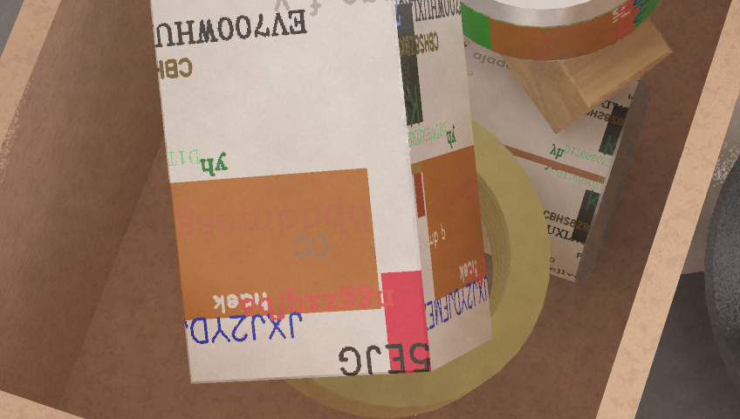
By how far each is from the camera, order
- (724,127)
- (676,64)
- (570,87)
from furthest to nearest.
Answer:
1. (676,64)
2. (570,87)
3. (724,127)

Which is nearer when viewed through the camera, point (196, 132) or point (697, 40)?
point (196, 132)

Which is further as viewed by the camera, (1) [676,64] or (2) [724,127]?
(1) [676,64]

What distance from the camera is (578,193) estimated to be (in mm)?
931

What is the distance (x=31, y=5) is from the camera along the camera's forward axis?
79.2 centimetres

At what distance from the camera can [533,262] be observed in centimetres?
90.5

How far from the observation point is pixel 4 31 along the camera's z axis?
1.03 meters

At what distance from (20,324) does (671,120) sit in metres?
0.27

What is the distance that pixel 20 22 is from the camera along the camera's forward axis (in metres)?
0.79

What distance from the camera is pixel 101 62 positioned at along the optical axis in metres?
0.87

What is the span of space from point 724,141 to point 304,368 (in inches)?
10.29

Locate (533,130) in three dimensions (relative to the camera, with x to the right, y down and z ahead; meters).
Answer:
(0.055, -0.026, 0.933)

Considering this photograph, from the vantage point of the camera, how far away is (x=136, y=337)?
0.99 meters

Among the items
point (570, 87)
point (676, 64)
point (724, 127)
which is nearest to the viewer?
point (724, 127)

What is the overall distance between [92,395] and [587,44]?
0.23 m

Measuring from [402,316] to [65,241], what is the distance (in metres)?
0.15

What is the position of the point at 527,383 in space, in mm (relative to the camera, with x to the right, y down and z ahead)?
(55, 61, 981)

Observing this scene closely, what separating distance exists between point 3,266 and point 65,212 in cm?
6.5

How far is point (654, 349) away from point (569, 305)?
0.23 m

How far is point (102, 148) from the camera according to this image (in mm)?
913

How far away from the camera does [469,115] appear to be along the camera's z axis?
2.788 ft

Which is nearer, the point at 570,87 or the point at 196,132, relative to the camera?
the point at 196,132

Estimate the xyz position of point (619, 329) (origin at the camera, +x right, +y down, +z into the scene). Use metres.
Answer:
(0.088, 0.042, 0.987)
